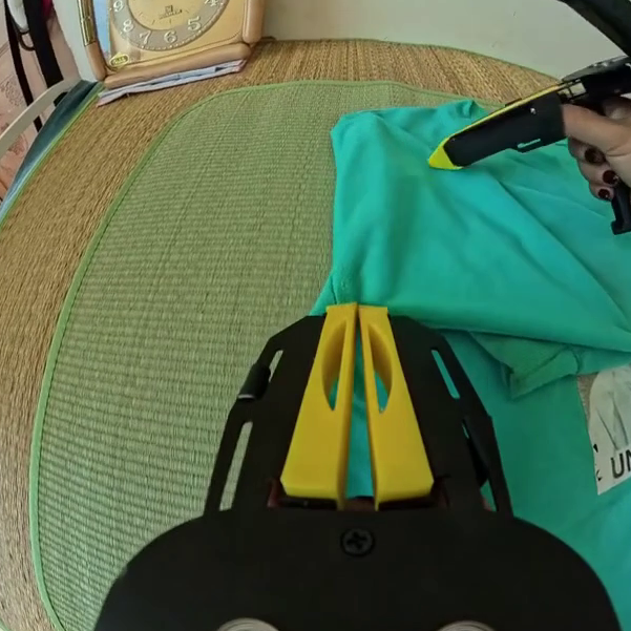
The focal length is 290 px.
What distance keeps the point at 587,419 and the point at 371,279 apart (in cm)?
21.5

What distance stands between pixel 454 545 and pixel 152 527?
0.22m

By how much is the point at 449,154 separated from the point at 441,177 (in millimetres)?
26

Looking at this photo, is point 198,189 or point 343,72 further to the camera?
point 343,72

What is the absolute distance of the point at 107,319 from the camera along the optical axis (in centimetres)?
23.7

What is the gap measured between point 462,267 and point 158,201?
32.2 cm

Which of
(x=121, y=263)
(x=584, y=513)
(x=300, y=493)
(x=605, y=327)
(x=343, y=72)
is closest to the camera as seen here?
(x=300, y=493)

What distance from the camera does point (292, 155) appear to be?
0.31m

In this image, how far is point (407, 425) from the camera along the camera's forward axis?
0.07 m

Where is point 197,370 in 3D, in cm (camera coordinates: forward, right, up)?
(21.4, -9.0, -4.1)

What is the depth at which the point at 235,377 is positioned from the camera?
0.21 m

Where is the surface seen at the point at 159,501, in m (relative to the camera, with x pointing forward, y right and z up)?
(0.174, -0.118, -0.132)

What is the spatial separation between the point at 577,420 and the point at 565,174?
0.33 metres

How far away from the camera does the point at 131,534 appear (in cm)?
16.3

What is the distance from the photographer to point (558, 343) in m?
0.18

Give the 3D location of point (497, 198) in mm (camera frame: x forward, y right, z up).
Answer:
(250, 183, 121)

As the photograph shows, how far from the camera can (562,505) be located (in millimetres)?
139

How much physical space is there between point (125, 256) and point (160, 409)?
0.532ft

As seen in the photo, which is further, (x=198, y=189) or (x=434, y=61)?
(x=434, y=61)

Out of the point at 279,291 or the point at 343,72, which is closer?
the point at 279,291

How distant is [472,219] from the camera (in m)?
0.24

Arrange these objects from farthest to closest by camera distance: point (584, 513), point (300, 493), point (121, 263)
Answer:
point (121, 263) → point (584, 513) → point (300, 493)

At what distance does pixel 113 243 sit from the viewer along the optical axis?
27.6 cm
